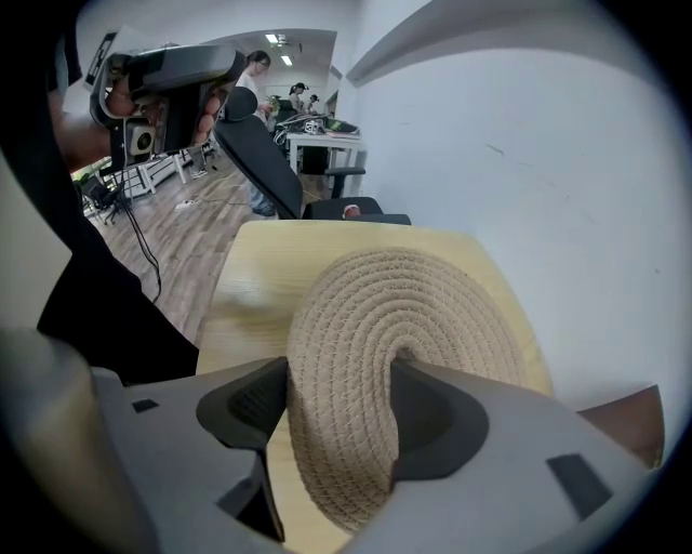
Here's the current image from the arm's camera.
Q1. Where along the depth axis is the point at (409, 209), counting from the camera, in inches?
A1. 28.7in

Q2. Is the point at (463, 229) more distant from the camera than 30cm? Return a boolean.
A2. true

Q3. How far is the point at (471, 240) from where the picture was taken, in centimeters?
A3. 38.8cm

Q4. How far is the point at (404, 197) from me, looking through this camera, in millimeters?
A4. 749mm

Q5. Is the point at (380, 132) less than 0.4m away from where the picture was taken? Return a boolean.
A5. false

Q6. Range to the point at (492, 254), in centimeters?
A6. 35.4cm

